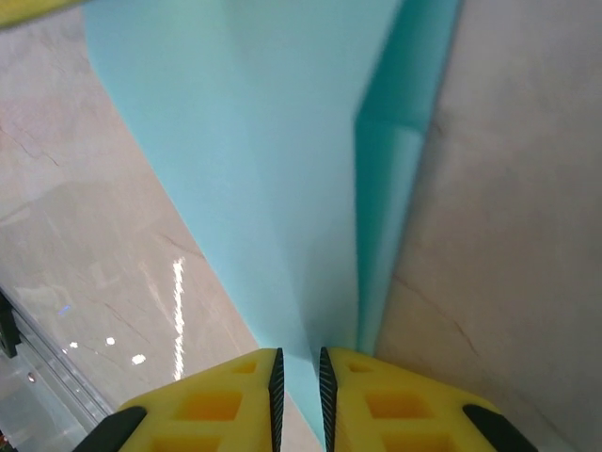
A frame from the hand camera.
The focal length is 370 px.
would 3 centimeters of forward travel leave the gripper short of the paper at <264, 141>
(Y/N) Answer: N
